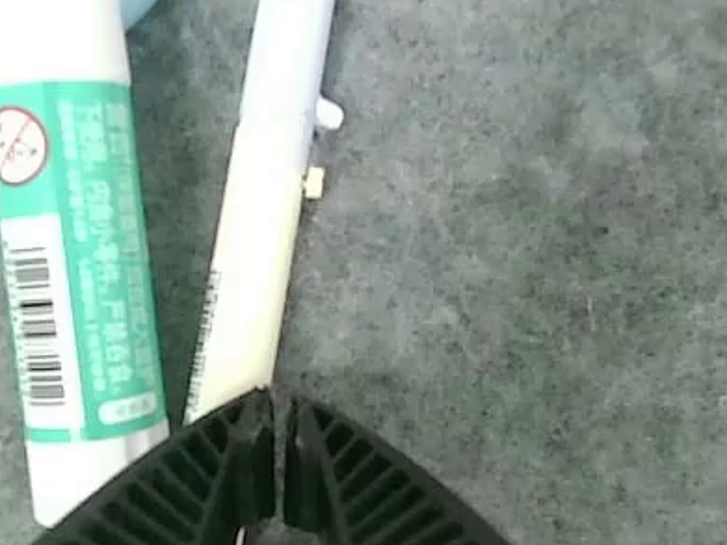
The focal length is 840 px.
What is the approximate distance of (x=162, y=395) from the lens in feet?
0.392

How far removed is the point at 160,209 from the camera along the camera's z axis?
0.437 ft

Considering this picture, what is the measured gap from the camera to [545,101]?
14.5 cm

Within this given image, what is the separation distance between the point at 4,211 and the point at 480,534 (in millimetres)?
73

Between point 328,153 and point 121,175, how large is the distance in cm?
3.8

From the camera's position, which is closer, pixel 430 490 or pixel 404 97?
pixel 430 490

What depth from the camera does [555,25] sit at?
0.481ft

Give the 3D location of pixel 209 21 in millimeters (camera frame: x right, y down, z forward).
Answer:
(-25, -41, 138)

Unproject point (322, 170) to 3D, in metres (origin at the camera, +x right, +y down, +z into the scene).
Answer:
(-0.007, -0.017, 0.136)

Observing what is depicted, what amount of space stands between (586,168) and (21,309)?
0.093 meters

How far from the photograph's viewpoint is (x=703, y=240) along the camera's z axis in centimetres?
14.7

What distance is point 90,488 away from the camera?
0.366 feet

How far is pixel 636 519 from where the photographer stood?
14.0 centimetres

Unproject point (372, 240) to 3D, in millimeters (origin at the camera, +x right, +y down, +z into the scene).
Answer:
(2, -5, 138)

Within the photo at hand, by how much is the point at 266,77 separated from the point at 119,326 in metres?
0.046

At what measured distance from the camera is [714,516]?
0.466 ft

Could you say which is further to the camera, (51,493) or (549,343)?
(549,343)

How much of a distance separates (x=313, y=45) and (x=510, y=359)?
0.197 ft

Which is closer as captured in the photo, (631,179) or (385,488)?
(385,488)

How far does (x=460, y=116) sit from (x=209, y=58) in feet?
0.140

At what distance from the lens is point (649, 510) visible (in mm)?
140
